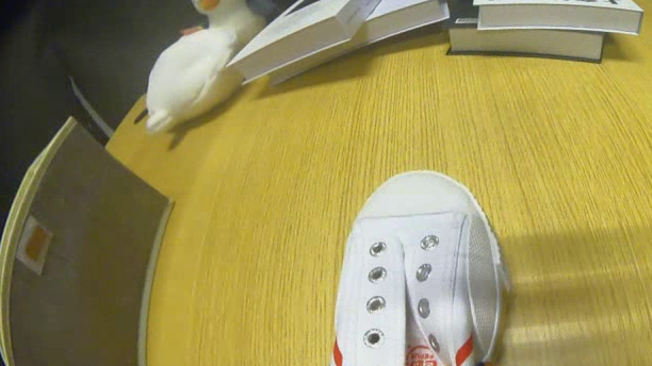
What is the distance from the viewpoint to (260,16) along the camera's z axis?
0.510m

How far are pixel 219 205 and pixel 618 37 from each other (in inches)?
18.89

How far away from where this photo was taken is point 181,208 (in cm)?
39.1

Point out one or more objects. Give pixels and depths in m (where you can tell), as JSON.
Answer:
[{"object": "brown box", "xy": [80, 273]}, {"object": "white canvas shoe", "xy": [418, 284], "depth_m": 0.150}]

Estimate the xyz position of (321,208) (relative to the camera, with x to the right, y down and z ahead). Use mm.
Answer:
(-4, 23, 285)

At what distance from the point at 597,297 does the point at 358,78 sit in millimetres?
336

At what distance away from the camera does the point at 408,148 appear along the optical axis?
11.06 inches

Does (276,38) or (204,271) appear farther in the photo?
(276,38)

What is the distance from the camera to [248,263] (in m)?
0.287

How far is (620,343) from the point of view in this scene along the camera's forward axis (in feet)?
0.392

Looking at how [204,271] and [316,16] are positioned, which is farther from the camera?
[316,16]

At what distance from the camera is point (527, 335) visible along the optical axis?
0.499 feet

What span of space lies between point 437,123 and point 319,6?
254 millimetres

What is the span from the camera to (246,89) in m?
0.484

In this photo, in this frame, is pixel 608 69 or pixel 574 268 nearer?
pixel 574 268

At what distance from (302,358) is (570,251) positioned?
196mm

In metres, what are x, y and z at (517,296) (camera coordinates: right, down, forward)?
(0.108, 0.076, 0.170)

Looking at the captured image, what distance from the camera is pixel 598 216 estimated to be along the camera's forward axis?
0.565 feet
